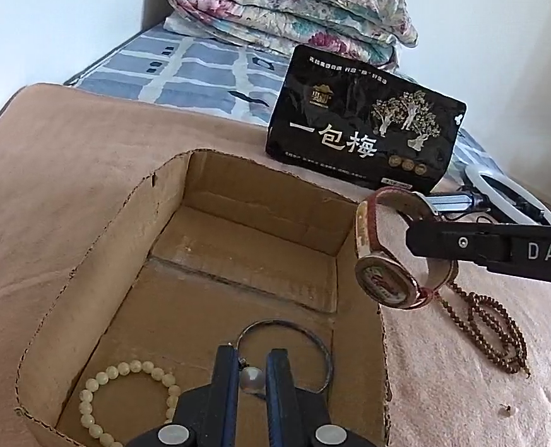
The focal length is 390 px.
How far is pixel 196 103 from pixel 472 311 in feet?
1.592

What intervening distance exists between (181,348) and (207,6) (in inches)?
38.38

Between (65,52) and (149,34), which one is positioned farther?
(149,34)

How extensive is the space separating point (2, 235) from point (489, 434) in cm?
43.3

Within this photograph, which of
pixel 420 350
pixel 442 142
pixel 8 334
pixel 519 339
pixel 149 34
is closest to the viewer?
pixel 8 334

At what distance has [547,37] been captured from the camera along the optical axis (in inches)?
55.27

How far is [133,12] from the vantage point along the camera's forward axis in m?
0.845

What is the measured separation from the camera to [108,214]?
1.042 feet

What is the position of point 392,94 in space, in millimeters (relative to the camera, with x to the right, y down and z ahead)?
(142, -157, 441)

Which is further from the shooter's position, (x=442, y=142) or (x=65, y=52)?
(x=65, y=52)

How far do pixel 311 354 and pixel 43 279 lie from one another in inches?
7.97

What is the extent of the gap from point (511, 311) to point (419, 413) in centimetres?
22.6

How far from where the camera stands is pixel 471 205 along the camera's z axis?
555 mm

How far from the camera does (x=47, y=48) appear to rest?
474 mm

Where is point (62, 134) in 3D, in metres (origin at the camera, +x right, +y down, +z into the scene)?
(-0.242, -0.108, 0.393)

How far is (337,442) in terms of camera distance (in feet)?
0.227

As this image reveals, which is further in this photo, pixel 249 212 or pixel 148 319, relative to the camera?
pixel 249 212

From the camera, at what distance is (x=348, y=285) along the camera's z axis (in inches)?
11.93

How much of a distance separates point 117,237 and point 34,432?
0.133 meters

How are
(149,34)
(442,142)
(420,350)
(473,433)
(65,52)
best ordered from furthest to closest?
(149,34), (65,52), (442,142), (420,350), (473,433)

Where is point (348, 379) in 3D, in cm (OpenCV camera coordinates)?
(4.7, 9.7, 22.9)

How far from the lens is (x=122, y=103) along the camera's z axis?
487 millimetres

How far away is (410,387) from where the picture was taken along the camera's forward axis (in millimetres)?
271
